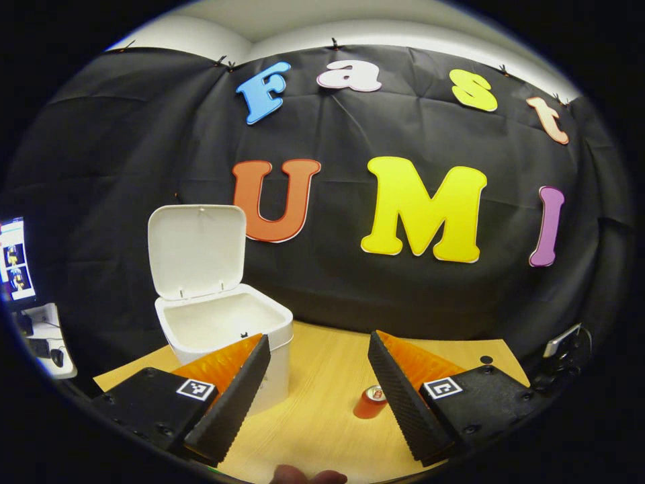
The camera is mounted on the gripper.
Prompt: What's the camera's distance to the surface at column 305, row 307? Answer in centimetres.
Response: approximately 68.0 cm

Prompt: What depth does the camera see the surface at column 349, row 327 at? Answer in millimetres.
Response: approximately 670 mm

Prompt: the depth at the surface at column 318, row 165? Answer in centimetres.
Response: approximately 60.1 cm

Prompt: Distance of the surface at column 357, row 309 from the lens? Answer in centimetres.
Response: approximately 62.9 cm

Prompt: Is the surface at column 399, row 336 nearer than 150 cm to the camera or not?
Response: yes

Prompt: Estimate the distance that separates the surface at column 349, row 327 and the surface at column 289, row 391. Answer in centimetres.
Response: approximately 33.4 cm

